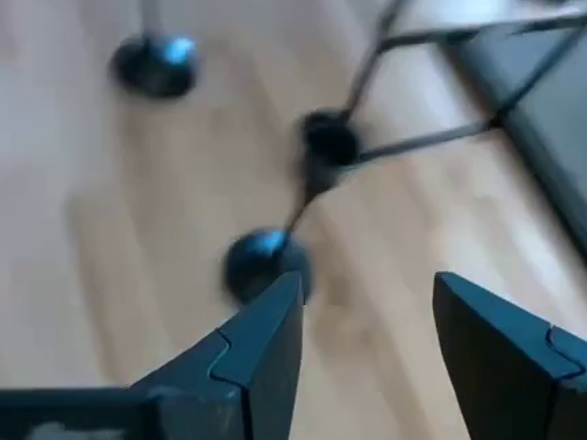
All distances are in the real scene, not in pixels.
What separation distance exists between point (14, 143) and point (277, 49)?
23.6cm

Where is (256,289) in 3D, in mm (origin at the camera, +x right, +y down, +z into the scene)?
(-25, 49, 314)

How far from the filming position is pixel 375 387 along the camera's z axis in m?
0.313

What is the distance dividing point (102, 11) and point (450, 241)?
0.370 meters

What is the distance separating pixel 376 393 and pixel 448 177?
8.20 inches

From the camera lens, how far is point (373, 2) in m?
0.495

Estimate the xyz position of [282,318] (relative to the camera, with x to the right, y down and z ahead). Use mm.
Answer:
(-2, 17, 79)

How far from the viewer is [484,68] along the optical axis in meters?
0.459

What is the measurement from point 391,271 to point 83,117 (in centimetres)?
27.1

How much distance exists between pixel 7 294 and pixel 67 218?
0.061m

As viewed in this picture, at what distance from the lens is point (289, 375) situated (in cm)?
8.4

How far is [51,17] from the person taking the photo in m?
0.396

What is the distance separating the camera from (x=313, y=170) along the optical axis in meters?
0.188

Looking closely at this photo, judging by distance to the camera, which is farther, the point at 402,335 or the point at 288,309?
the point at 402,335

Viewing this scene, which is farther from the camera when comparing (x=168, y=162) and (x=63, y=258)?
(x=168, y=162)

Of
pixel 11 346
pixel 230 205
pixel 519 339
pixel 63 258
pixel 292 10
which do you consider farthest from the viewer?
pixel 292 10

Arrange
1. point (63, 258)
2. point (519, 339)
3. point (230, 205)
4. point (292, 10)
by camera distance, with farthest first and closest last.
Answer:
point (292, 10)
point (230, 205)
point (63, 258)
point (519, 339)

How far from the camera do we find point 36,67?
0.372 metres

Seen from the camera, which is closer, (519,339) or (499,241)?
(519,339)

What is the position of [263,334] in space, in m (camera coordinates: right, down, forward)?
(-0.005, 0.019, 0.073)

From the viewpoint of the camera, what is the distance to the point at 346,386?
310 millimetres

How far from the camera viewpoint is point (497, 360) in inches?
2.88

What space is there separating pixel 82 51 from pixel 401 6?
0.277 m
